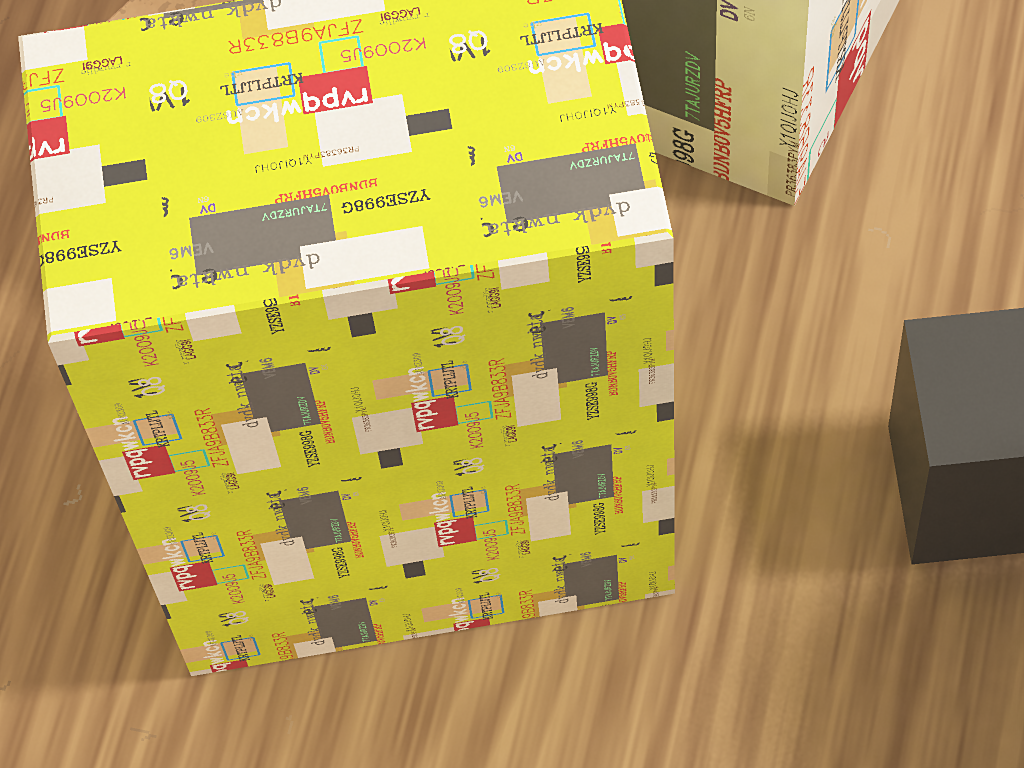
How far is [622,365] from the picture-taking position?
48.1cm

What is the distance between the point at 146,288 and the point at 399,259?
4.1 cm

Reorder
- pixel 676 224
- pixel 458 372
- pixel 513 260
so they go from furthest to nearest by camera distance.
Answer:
1. pixel 676 224
2. pixel 458 372
3. pixel 513 260

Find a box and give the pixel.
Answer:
[362,311]

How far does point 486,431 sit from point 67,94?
0.095 metres

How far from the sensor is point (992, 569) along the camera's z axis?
0.575 m

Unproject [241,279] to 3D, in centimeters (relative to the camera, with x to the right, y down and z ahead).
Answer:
(-4.3, -1.7, 44.5)

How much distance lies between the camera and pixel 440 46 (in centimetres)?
46.3

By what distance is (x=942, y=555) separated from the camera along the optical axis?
1.881 ft

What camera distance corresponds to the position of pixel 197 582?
1.746ft

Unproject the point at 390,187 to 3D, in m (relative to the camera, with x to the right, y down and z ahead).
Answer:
(-0.020, -0.032, 0.451)

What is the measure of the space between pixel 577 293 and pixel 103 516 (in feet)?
0.563

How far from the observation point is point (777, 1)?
21.69 inches

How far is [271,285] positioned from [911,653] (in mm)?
185

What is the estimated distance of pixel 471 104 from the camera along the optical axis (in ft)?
1.501

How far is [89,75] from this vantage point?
0.464 metres

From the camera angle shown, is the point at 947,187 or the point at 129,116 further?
the point at 947,187

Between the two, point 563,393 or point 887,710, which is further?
point 887,710
